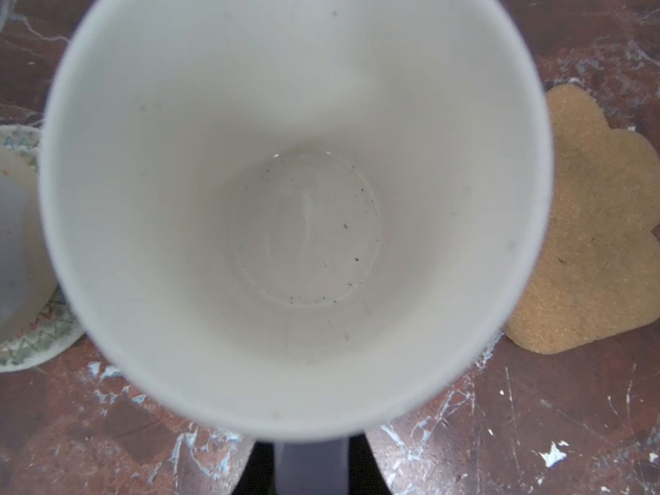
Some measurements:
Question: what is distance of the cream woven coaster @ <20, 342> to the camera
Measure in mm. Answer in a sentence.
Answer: Relative to the camera, the cream woven coaster @ <20, 342> sits at a depth of 117 mm.

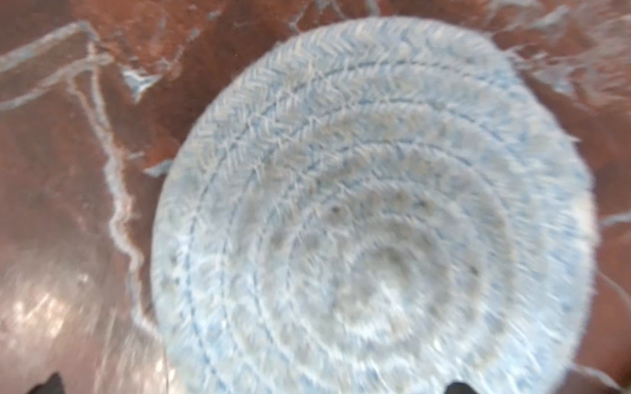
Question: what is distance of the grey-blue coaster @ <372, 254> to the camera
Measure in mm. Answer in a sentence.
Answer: Relative to the camera, the grey-blue coaster @ <372, 254> sits at a depth of 116 mm.

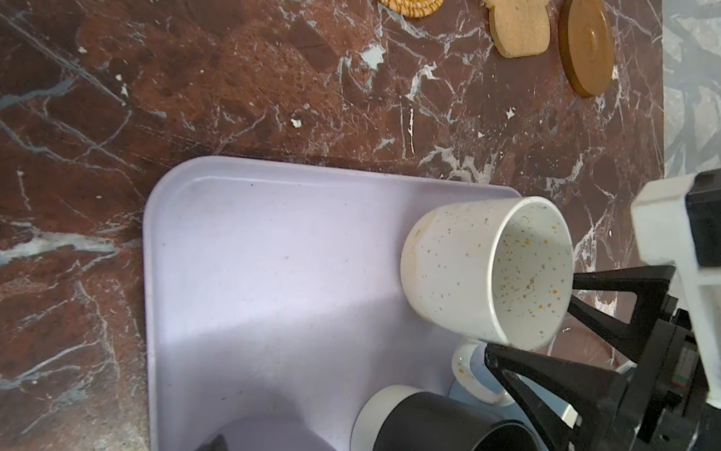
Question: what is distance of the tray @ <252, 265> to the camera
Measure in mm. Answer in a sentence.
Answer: Relative to the camera, the tray @ <252, 265> sits at a depth of 227 mm.

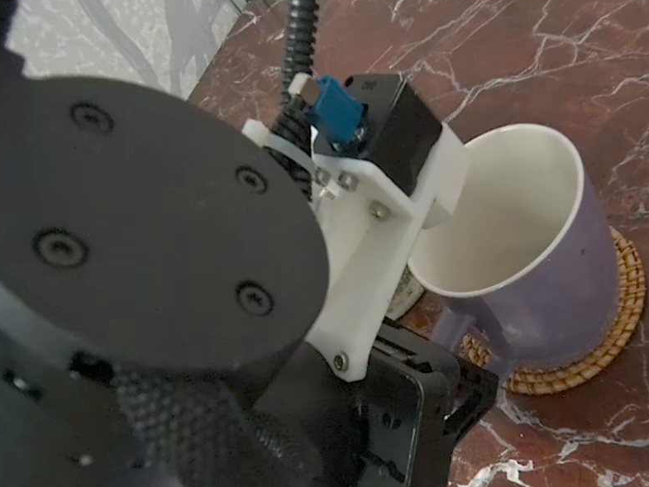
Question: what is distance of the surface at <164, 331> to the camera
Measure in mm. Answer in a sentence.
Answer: Relative to the camera, the surface at <164, 331> sits at a depth of 81 mm.

